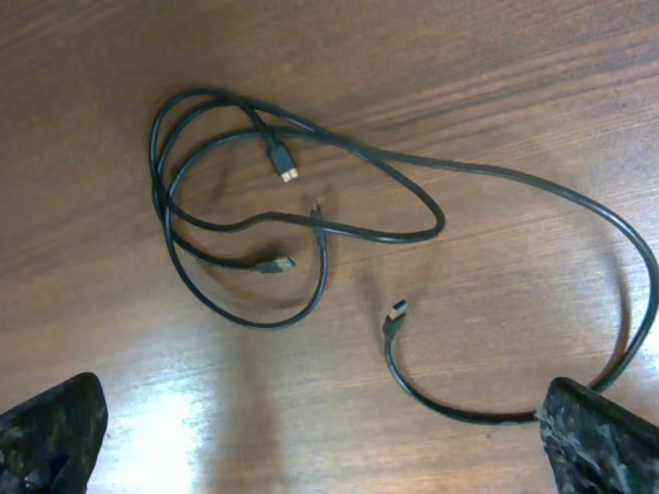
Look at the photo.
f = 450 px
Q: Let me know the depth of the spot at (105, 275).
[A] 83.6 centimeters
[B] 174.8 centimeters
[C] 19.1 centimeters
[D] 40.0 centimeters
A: D
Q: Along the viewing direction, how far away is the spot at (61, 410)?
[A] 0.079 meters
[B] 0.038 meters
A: A
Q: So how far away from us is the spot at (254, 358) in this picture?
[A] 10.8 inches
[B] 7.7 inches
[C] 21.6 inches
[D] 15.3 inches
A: D
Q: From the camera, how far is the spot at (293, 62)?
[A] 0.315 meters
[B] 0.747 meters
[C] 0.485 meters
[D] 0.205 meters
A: A
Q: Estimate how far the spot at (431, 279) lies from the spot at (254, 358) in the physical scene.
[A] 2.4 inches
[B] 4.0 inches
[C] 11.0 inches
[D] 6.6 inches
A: D
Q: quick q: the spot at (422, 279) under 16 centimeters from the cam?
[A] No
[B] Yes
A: A
